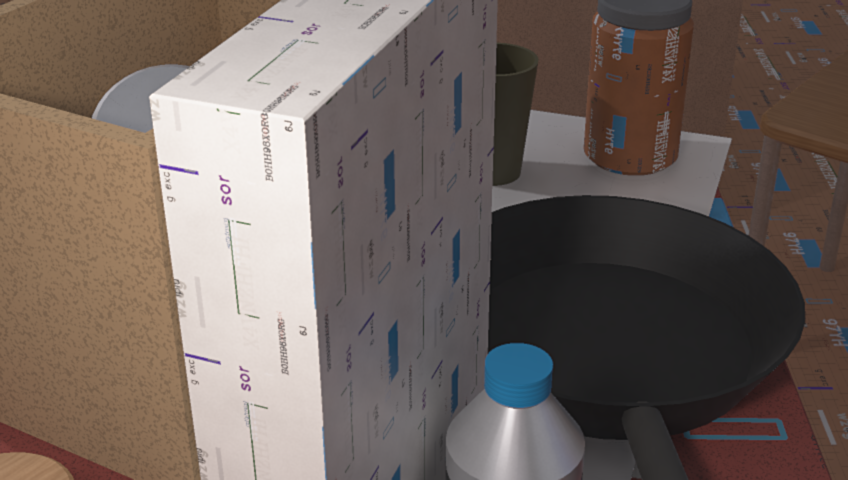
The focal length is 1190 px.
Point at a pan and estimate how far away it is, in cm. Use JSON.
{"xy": [640, 314], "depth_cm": 80.5}
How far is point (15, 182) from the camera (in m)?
0.60
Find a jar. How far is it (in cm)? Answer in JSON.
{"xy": [637, 84], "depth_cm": 93.5}
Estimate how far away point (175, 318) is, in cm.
59.4
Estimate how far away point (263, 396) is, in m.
0.43
